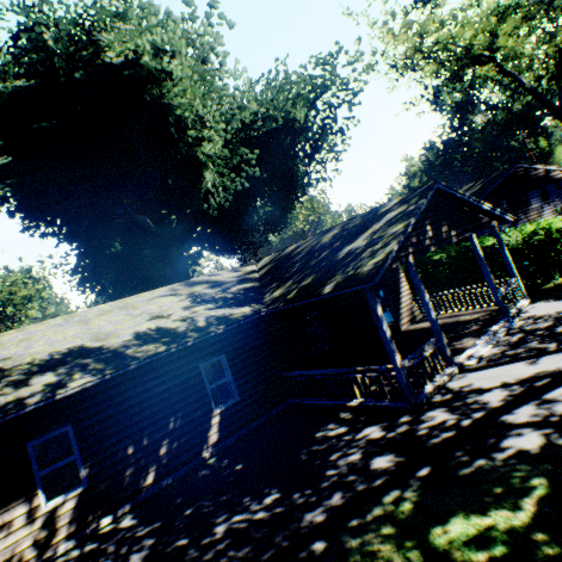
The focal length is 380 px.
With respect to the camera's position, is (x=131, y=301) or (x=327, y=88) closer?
(x=131, y=301)

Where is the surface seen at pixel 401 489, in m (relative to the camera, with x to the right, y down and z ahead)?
(2.16, 3.79, 7.67)

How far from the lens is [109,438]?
1021 cm

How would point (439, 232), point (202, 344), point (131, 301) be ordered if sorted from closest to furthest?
point (202, 344) → point (439, 232) → point (131, 301)

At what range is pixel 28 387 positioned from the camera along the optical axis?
29.2 ft

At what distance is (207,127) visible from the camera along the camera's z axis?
59.0 feet

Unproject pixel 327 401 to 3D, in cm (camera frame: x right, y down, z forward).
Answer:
(143, 383, 1297)

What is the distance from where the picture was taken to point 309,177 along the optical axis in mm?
24689

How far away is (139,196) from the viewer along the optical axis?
2706 cm

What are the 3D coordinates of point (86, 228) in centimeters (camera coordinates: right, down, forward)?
(-1304, -354, 2414)

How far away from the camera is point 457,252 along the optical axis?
22.4 meters

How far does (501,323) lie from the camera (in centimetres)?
1516

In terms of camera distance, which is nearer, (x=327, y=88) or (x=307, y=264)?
(x=307, y=264)

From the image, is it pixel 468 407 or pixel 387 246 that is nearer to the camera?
pixel 468 407

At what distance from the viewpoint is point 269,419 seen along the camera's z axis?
539 inches

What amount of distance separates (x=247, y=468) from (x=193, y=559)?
3.11 m

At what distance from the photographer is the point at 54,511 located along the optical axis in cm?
912

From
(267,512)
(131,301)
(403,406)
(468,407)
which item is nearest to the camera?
(267,512)

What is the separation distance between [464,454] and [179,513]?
639cm

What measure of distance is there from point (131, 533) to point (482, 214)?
54.5ft

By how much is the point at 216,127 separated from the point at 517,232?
1551cm

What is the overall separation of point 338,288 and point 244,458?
5467mm

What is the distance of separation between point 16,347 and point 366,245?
38.0 feet
